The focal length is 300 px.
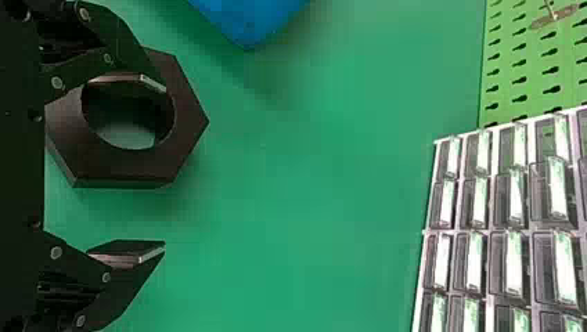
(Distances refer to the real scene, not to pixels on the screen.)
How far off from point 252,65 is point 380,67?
224mm

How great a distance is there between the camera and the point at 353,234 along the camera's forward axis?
13.72 inches

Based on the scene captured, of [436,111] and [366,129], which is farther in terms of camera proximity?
[436,111]

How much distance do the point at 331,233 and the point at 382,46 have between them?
0.975ft

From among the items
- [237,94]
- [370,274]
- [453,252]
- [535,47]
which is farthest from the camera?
[535,47]

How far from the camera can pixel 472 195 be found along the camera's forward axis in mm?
398

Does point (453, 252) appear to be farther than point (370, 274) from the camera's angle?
Yes

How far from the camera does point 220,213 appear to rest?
0.250 metres

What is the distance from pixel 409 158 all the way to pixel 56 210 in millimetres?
415

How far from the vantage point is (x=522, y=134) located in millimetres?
392

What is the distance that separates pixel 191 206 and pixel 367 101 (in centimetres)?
27.4

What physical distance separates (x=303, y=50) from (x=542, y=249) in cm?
32.9

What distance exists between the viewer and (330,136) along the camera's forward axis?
34.8cm

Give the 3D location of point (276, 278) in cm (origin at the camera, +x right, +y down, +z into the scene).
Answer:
(-1.7, 10.2, 27.5)

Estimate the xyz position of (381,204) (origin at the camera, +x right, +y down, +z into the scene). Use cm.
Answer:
(11.2, 4.6, 38.9)

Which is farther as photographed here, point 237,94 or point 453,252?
point 453,252

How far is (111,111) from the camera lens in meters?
0.211

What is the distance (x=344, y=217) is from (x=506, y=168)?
0.232 metres

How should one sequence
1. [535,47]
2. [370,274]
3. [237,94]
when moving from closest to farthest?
[237,94], [370,274], [535,47]

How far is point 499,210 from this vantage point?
14.26 inches

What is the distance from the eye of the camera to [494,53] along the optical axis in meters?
0.692

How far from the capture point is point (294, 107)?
12.56 inches

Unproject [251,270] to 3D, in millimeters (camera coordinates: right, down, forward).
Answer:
(-38, 89, 260)
